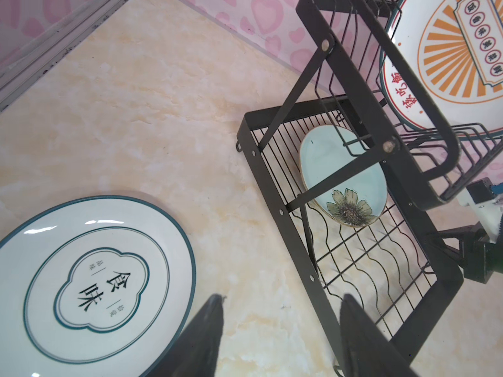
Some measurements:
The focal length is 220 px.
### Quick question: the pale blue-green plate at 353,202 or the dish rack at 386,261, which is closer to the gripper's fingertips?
The pale blue-green plate.

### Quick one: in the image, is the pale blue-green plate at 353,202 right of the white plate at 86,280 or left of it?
Right.

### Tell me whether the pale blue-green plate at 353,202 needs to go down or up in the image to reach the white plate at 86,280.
Down.

